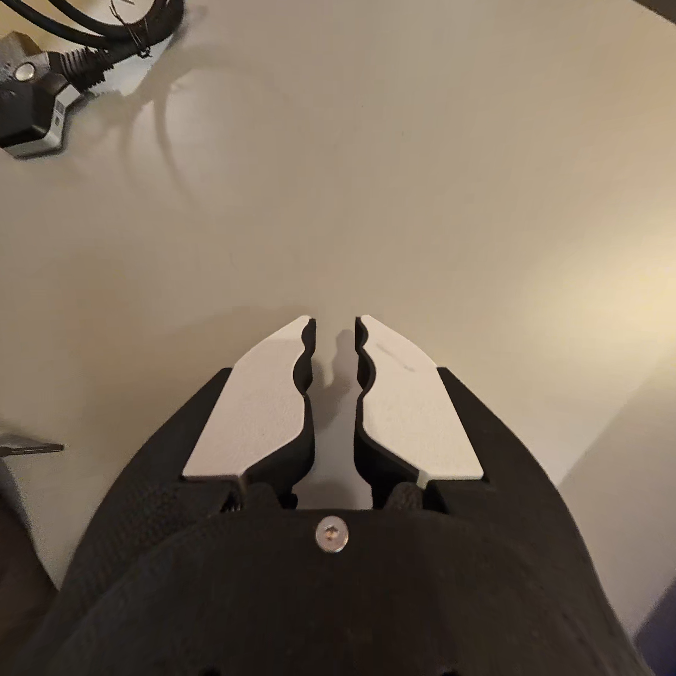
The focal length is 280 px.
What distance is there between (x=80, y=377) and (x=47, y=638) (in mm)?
184

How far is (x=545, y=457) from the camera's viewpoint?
162 millimetres

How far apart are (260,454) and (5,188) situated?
302mm

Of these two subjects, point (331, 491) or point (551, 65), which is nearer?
point (331, 491)

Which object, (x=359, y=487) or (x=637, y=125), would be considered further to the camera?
(x=637, y=125)

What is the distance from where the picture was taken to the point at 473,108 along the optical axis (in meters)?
0.211

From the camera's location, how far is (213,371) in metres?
0.178

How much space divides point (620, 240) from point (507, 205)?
2.95 inches

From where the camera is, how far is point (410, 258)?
0.189m

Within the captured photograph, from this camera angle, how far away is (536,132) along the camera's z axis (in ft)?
0.671

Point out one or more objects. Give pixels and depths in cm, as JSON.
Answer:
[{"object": "bare beige table", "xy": [402, 183], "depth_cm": 20.1}]

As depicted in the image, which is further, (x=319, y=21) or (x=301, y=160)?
(x=319, y=21)

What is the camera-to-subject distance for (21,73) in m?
0.203

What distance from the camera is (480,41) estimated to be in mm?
222

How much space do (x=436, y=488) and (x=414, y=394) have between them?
28 millimetres

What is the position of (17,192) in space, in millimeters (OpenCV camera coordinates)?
(-236, -108, 209)

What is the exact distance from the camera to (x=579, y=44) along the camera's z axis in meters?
0.218

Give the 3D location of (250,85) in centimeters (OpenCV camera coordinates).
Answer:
(-6.9, -19.7, 22.2)
